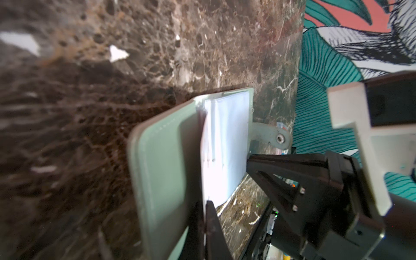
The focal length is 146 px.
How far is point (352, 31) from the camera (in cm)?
37.8
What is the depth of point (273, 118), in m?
0.27
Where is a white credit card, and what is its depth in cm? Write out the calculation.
Position in the image: (214, 184)
Edges: (220, 205), (227, 96)
Span in pixels = sqrt((227 - 220)^2 + (205 - 96)^2) = 109 px
True span: about 9.6 cm
Distance from the camera = focal length * true span / span in pixels = 146 * 9.6 / 109 = 12.9 cm
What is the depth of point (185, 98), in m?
0.10
